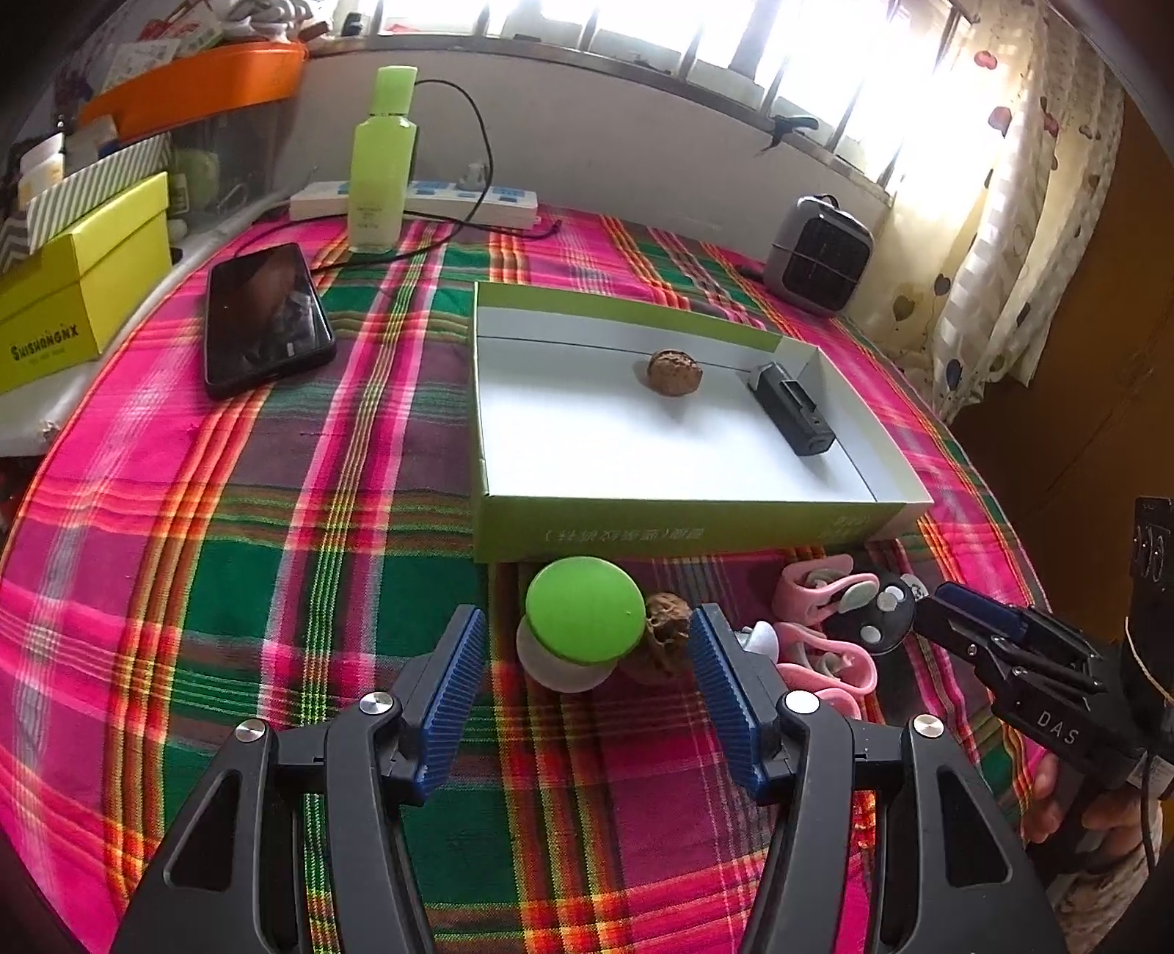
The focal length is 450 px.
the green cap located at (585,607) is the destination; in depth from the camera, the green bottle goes closer
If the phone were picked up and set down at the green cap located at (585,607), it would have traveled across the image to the right.
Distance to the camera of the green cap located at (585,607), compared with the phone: closer.
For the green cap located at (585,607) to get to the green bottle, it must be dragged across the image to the left.
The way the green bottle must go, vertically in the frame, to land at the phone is down.
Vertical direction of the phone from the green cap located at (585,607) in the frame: up
